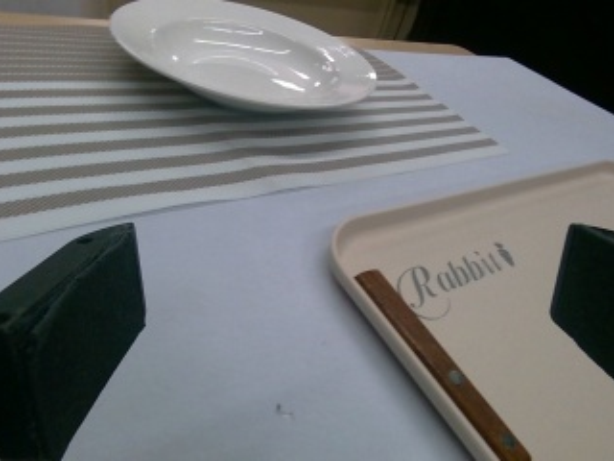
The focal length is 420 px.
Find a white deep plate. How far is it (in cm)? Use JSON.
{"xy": [248, 56], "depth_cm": 38.2}
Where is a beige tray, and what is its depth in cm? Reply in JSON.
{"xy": [488, 233], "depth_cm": 27.1}
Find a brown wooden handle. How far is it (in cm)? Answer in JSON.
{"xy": [480, 413], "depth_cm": 15.8}
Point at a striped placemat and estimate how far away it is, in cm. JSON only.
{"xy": [52, 139], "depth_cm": 23.8}
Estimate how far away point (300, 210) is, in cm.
24.5
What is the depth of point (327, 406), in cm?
15.9
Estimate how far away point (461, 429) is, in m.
0.15
